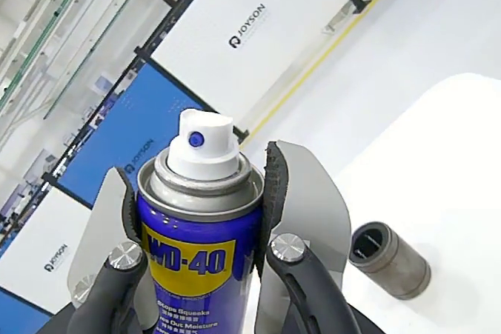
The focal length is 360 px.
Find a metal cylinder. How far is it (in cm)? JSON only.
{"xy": [391, 261], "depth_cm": 32.5}
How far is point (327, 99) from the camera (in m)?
2.354
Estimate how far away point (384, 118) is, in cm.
174.0
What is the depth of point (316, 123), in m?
2.292
